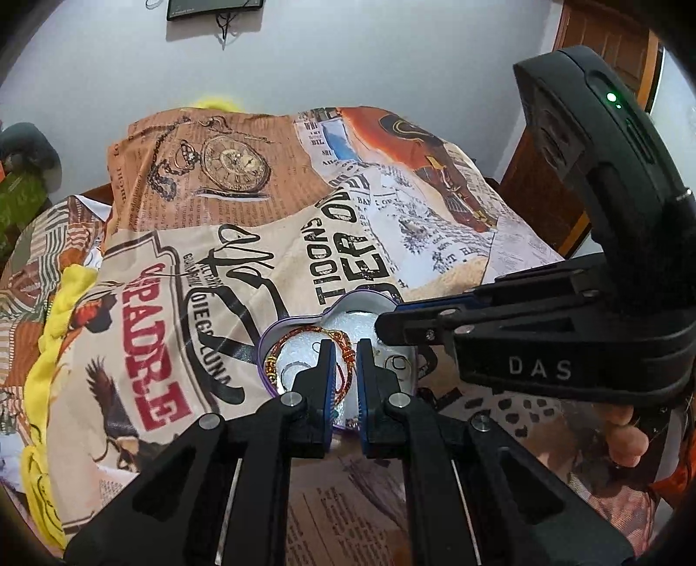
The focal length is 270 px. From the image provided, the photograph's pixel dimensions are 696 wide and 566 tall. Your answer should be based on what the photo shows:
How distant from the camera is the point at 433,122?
4.465 ft

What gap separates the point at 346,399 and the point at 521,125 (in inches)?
87.99

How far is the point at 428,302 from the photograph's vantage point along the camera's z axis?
145 mm

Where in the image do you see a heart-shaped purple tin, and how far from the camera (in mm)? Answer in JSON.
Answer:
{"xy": [266, 343], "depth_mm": 152}

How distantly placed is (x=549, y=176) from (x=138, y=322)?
6.903ft

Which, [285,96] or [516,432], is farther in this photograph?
[285,96]

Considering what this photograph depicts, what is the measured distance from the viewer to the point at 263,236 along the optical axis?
30.6 cm

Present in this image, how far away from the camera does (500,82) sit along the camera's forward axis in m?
1.194

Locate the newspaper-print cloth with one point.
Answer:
(304, 226)

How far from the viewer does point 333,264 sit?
231 mm

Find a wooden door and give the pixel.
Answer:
(609, 39)

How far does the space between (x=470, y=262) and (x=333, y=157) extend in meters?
0.398

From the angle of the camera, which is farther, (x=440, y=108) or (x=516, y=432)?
(x=440, y=108)

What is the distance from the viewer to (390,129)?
559 millimetres

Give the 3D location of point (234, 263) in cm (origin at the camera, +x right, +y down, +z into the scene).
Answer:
(-11.5, -1.7, 25.1)

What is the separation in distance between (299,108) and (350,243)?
1148 millimetres

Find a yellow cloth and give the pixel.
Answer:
(52, 314)

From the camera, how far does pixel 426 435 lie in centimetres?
6.2

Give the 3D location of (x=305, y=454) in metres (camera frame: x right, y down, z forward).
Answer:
(-0.013, 0.052, 0.067)

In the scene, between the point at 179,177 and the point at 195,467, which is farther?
the point at 179,177

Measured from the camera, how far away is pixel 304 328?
17.3 cm
